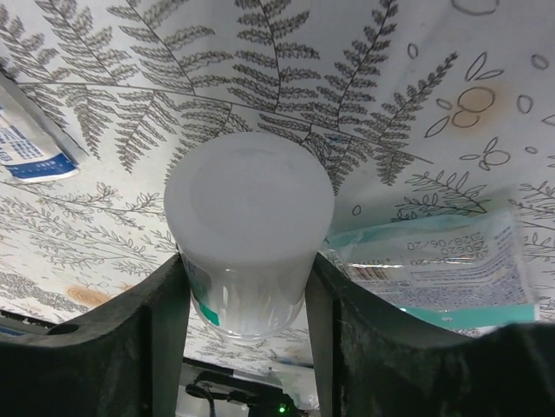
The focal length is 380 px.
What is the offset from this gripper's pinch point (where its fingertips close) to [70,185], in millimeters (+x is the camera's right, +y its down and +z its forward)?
(-80, -30, 10)

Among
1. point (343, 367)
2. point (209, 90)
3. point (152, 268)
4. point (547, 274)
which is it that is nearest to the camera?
point (343, 367)

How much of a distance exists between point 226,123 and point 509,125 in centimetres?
8.1

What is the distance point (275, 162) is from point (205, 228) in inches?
1.04

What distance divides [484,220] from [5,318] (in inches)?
17.18

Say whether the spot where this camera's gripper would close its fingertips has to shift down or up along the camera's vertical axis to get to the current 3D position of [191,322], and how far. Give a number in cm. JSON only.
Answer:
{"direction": "down", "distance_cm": 6.9}

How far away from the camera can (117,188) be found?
156mm

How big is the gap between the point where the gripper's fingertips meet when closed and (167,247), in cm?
6.3

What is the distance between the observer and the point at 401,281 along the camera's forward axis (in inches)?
6.19

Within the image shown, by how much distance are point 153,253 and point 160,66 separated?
4.74 inches

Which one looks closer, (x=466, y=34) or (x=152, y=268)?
(x=466, y=34)

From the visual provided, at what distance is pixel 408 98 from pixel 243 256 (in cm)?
6.2

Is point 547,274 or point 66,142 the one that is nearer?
point 66,142

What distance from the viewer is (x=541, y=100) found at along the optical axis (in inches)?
3.98

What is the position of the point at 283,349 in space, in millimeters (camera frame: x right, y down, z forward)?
(4, 116, 307)

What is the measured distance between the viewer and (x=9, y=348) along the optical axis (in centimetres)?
3.9

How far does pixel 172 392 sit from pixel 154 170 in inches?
3.14

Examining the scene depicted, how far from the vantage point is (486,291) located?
159mm

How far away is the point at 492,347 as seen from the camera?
39 mm

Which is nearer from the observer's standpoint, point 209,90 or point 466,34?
point 466,34

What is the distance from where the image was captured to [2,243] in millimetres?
220

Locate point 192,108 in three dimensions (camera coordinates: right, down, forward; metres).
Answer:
(-0.027, -0.031, 0.116)

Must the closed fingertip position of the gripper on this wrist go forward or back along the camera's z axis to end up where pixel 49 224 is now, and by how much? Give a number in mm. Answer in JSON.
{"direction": "forward", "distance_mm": 42}

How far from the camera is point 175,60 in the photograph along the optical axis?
0.103m

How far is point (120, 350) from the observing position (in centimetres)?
6.4

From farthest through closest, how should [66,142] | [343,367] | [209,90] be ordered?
[66,142]
[209,90]
[343,367]

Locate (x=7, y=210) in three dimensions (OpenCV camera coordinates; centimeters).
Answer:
(-14.2, 0.1, 18.5)
